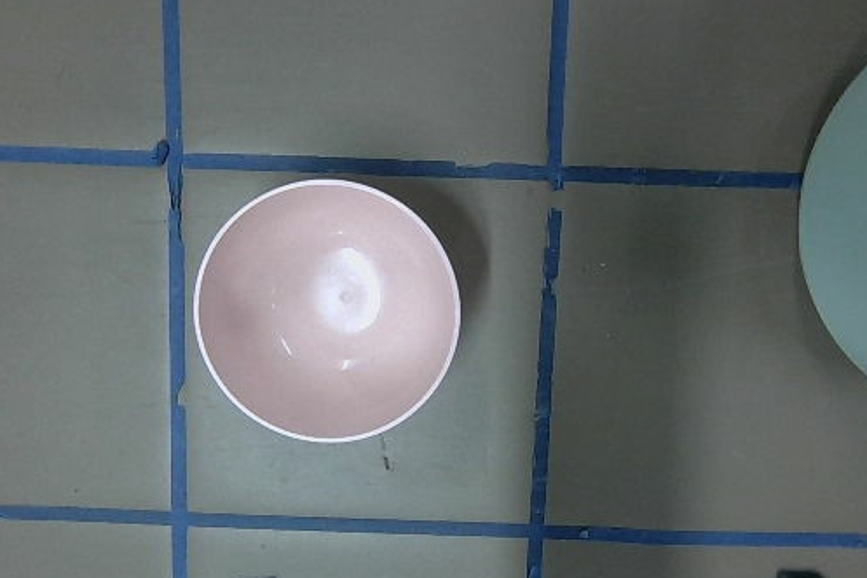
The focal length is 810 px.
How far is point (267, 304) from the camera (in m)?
0.499
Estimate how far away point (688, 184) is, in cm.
50.3
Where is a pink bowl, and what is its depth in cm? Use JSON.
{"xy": [327, 304], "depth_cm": 50.7}
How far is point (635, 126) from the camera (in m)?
0.498
